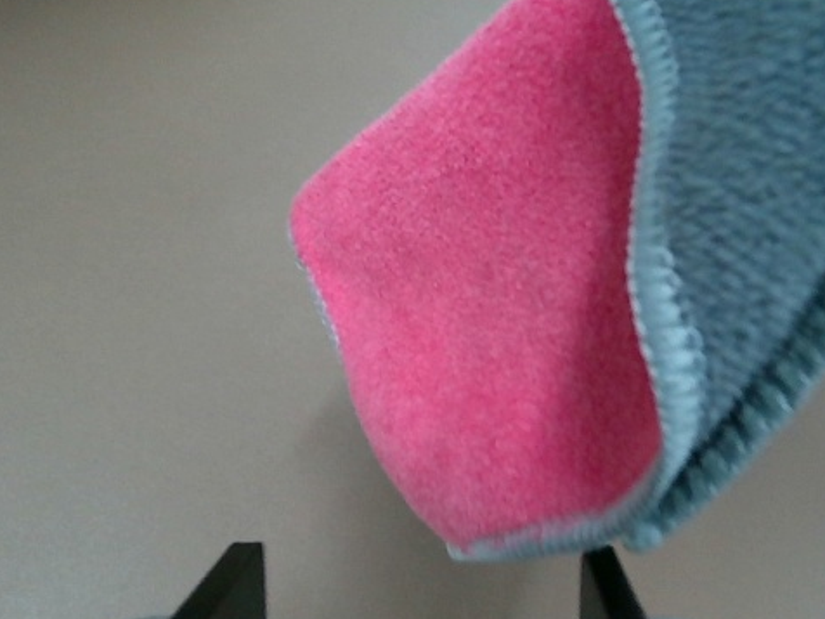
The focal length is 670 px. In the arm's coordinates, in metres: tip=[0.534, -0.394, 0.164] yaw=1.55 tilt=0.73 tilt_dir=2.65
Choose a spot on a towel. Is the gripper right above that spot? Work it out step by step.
Towel: at (590, 262)
Going straight down, the gripper lands at: (424, 568)
Offset right in the image: about 0.008 m
Offset up in the image: about 0.044 m
Image right, in the arm's axes = (cos(yaw), sin(yaw)) = (cos(1.55), sin(1.55)) = (0.021, 1.000)
Image up, in the arm's axes = (-sin(yaw), cos(yaw)) = (-1.000, 0.021)
Move = offset right * image right + offset up * image up = 0.008 * (0.021, 1.000) + 0.044 * (-1.000, 0.021) = (-0.044, 0.009) m
Target = tip + move = (0.534, -0.394) + (-0.044, 0.009) = (0.490, -0.385) m
Length of the move = sqrt((-0.044)^2 + 0.009^2) = 0.045 m
Lined up (within 0.02 m)? 0.045 >= 0.02, so no
